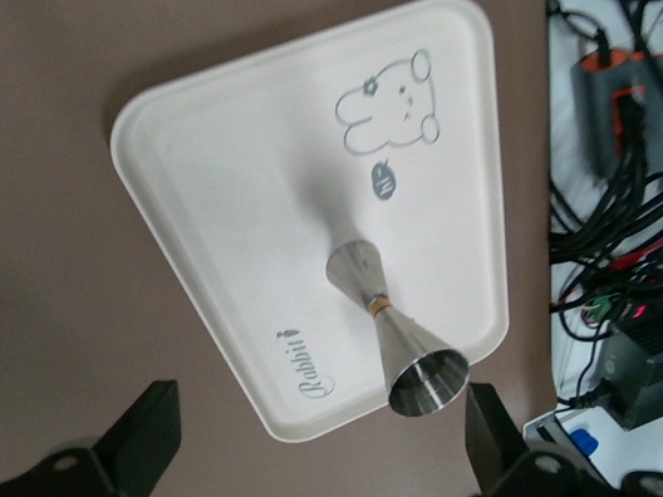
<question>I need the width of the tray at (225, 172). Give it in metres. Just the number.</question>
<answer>0.222</answer>
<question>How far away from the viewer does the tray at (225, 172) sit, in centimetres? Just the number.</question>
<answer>27.9</answer>
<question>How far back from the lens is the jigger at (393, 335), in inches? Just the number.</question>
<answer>10.3</answer>
